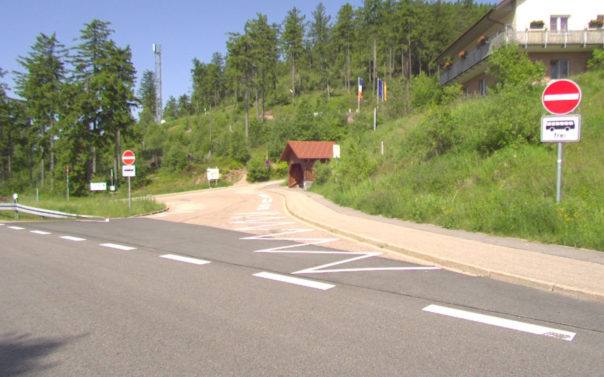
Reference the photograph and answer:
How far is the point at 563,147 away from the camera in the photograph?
14068 millimetres

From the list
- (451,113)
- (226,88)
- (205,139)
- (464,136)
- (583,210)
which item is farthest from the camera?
(205,139)

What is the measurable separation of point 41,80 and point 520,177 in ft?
213

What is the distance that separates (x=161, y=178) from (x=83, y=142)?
9.63 meters

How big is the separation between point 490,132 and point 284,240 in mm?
11354

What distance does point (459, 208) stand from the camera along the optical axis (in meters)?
11.6

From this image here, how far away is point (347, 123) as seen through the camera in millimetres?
65050

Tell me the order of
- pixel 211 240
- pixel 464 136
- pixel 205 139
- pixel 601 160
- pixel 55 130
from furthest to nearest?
pixel 205 139, pixel 55 130, pixel 464 136, pixel 601 160, pixel 211 240

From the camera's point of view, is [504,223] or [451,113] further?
[451,113]

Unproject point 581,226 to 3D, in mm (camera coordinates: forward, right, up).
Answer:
(8553, 5593, -742)

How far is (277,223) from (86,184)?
4442cm

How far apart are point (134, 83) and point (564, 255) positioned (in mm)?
66909

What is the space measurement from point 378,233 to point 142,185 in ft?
153

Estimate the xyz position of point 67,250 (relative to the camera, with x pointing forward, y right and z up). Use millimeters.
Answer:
(10195, -5371, -1385)

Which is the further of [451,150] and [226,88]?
[226,88]

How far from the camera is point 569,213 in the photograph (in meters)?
8.98

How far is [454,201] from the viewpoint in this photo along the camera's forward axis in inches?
496

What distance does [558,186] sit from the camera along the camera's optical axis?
440 inches

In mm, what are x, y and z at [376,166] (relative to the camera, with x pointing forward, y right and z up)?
(23275, 4045, 1175)

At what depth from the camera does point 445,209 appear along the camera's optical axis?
1199cm

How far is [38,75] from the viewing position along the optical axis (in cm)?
5898

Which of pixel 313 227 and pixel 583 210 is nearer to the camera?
pixel 583 210

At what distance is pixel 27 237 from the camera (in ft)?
43.9
